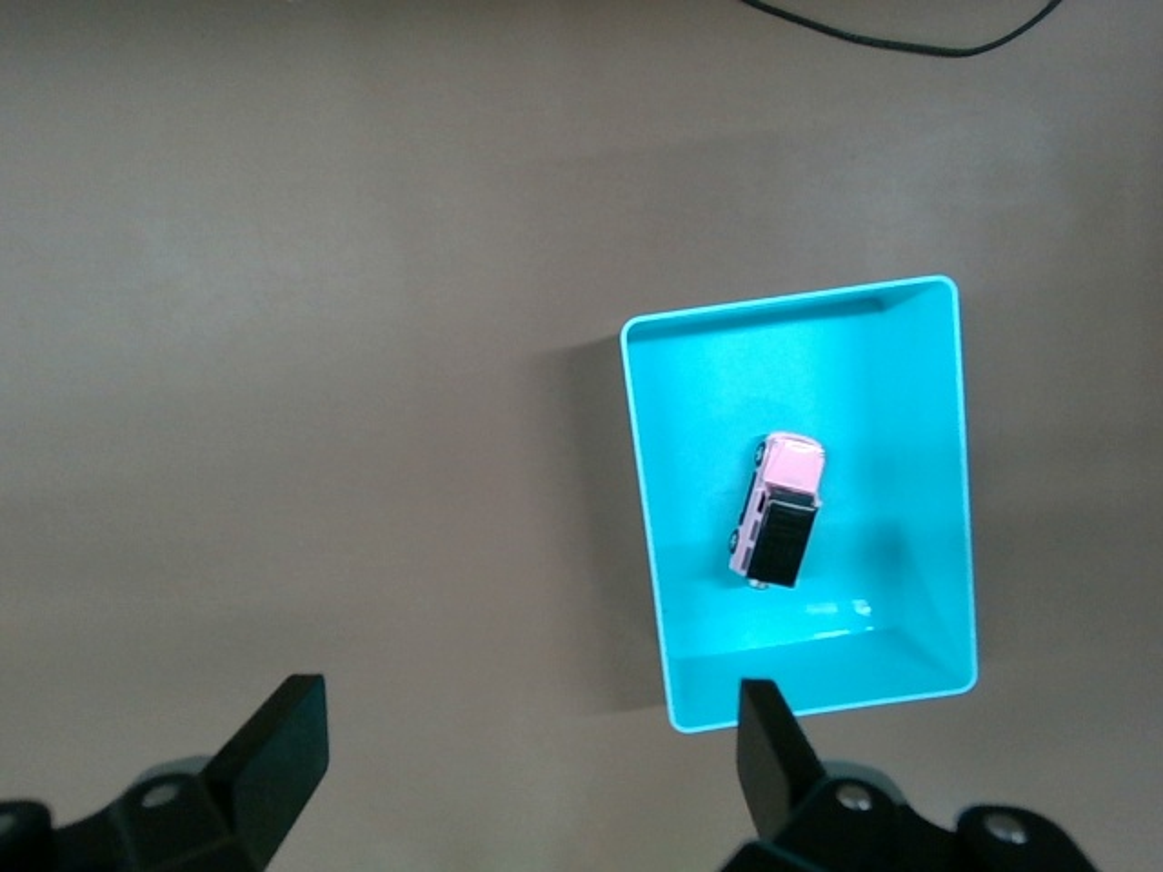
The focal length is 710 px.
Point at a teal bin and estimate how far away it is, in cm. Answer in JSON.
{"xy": [849, 367], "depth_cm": 60.1}
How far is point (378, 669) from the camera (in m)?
0.638
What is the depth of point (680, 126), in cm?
56.4
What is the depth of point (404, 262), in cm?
57.9
